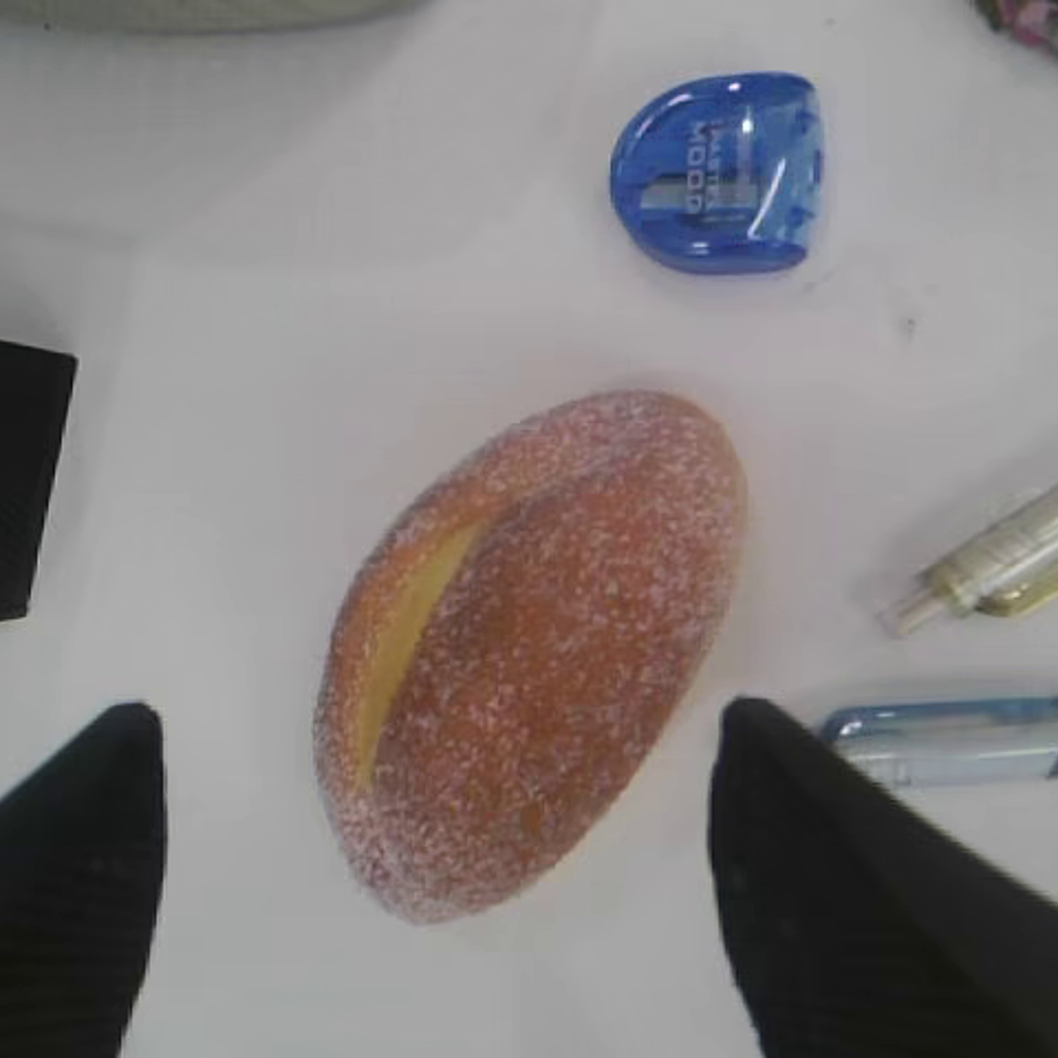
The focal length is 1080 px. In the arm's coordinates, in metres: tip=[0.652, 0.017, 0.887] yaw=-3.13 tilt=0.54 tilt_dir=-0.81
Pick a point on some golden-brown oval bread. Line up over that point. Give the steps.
Golden-brown oval bread: pixel (530, 622)
Where the gripper would land: (576, 693)
Gap right in the image ≈ -0.008 m
Gap up in the image ≈ 0.011 m
Image right, in the arm's axes = (cos(yaw), sin(yaw)) = (cos(-3.13), sin(-3.13)) = (-1.000, -0.012)
Image up, in the arm's axes = (-sin(yaw), cos(yaw)) = (0.012, -1.000)
Move = gap right × image right + gap up × image up = -0.008 × (-1.000, -0.012) + 0.011 × (0.012, -1.000) = (0.008, -0.011) m
Target = tip + move = (0.652, 0.017) + (0.008, -0.011) = (0.660, 0.006) m
Length of the move = √(0.008² + (-0.011)²) = 0.014 m
Lined up to begin with (within 0.02 m)? 0.014 < 0.02, so yes
